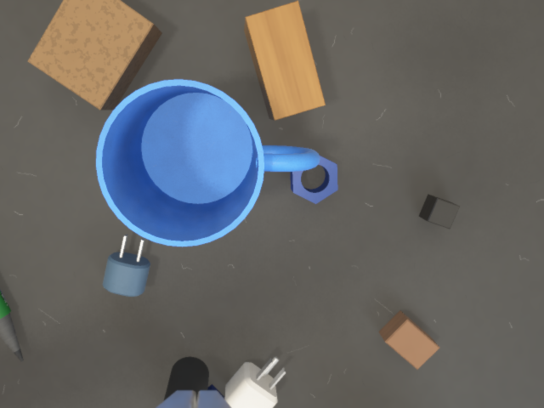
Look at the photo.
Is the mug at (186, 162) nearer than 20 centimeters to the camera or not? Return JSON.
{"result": false}
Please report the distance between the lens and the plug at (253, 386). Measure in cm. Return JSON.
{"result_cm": 35.5}
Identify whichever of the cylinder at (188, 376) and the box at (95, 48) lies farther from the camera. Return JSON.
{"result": "cylinder"}
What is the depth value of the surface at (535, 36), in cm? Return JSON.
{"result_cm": 35.2}
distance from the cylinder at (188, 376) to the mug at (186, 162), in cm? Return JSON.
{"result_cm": 15.9}
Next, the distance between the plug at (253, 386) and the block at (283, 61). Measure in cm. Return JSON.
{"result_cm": 23.2}
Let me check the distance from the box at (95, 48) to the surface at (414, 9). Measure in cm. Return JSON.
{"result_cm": 22.0}
